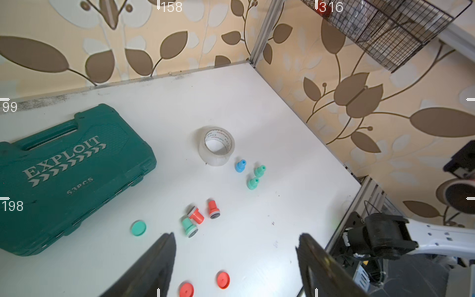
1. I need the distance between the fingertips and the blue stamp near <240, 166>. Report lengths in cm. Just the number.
37.0
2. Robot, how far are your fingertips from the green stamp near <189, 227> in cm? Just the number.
29.7
